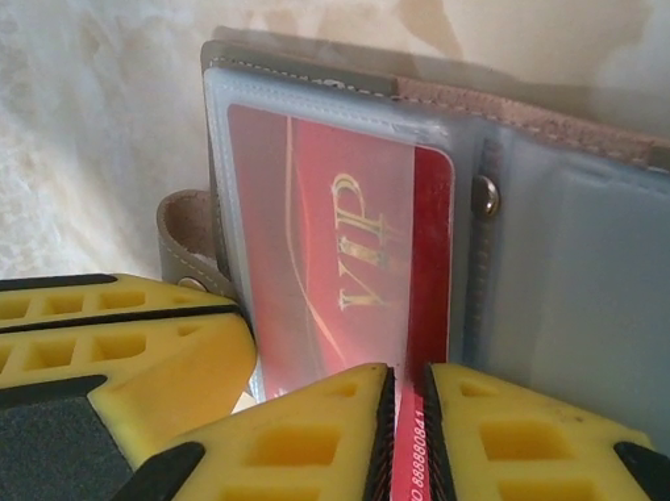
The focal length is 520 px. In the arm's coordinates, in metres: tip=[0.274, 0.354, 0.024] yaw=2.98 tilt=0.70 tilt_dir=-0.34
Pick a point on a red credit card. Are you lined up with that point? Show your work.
Red credit card: pixel (336, 241)
Going straight down, the gripper lands at: (417, 382)
Offset right in the picture ≈ -0.019 m
Offset up in the picture ≈ 0.023 m
Picture right, in the arm's axes = (cos(yaw), sin(yaw)) = (cos(2.98), sin(2.98)) = (-0.987, 0.161)
Picture up, in the arm's axes = (-sin(yaw), cos(yaw)) = (-0.161, -0.987)
Move = offset right × picture right + offset up × picture up = -0.019 × (-0.987, 0.161) + 0.023 × (-0.161, -0.987) = (0.015, -0.026) m
Target = tip + move = (0.274, 0.354) + (0.015, -0.026) = (0.289, 0.328) m
Length of the move = √(0.015² + (-0.026)²) = 0.030 m
Lined up (within 0.02 m)? 0.030 ≥ 0.02, so no
